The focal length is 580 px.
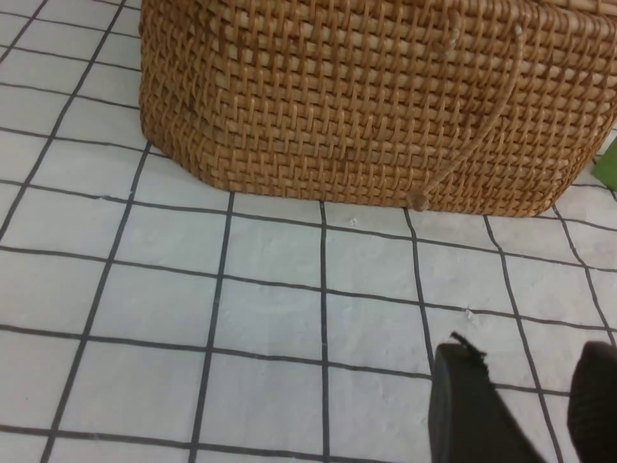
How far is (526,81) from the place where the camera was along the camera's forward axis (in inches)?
10.65

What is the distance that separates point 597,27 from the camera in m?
0.26

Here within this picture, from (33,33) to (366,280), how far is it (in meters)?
0.27

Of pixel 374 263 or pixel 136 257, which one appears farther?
pixel 374 263

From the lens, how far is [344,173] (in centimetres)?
29.8

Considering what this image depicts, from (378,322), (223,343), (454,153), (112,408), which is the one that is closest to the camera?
(112,408)

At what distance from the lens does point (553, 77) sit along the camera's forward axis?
0.27 metres

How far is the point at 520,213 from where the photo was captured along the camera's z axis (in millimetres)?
335

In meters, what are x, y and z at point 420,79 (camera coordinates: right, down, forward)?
(0.051, -0.069, 0.265)

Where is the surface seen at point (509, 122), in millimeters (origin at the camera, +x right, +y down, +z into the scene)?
(98, -53, 286)

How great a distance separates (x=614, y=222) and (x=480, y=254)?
0.11 m

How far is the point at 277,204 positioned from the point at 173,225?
56 millimetres

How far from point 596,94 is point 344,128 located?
12.1 centimetres

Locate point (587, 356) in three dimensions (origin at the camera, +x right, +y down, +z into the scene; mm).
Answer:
(54, 24, 114)

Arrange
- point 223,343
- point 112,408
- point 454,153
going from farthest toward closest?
point 454,153 > point 223,343 > point 112,408

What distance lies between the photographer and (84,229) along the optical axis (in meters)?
0.26

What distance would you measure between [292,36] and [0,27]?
22.6 centimetres

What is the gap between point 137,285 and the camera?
24.8 centimetres

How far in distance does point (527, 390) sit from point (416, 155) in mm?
122

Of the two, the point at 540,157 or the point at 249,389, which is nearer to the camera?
the point at 249,389

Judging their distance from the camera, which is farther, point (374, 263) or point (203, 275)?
point (374, 263)

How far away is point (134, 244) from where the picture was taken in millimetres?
264

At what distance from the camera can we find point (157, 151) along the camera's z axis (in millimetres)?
313
